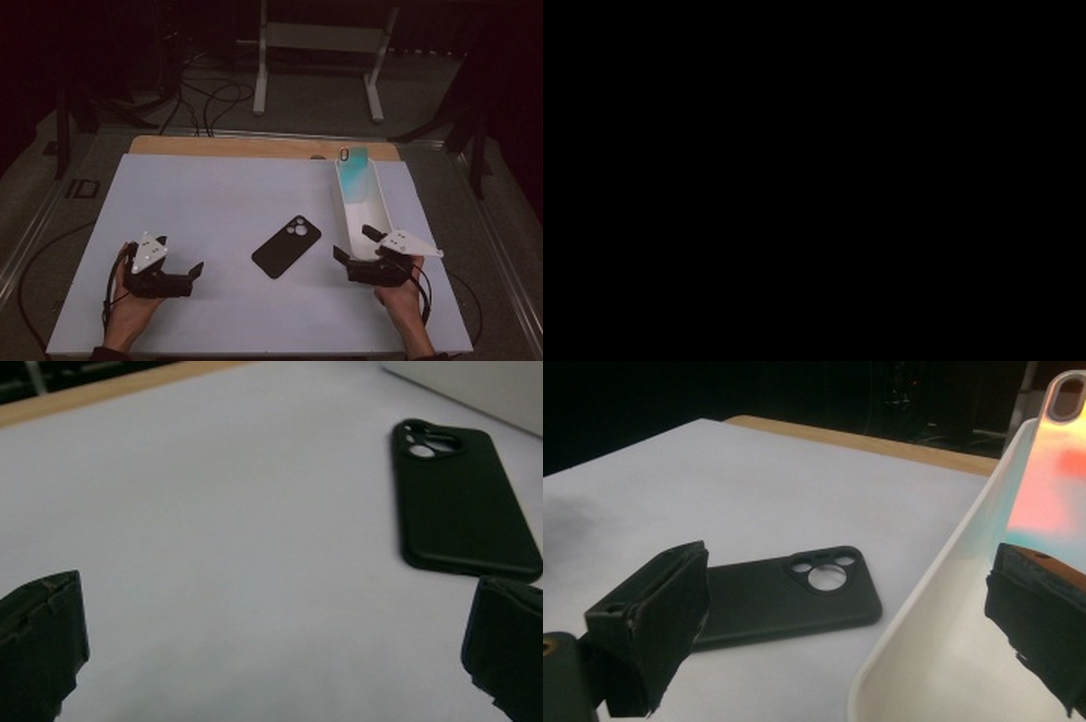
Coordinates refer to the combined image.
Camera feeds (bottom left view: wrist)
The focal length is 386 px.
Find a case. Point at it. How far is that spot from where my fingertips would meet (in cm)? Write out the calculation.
Where the fingertips would meet: at (271, 599), depth ~ 11.4 cm
Case: at (461, 508), depth ~ 24.5 cm
Forward = object depth - fingertip depth = 24.5 - 11.4 = 13.1 cm
Right of the fingertips ~ 13.2 cm
Down from the fingertips ~ -4.9 cm
Straight-line distance = sqrt(forward**2 + right**2 + down**2) = sqrt(13.1**2 + 13.2**2 + (-4.9)**2) = 19.2 cm
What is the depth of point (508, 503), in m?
0.248
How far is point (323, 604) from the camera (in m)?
0.207
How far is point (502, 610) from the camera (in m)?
0.079
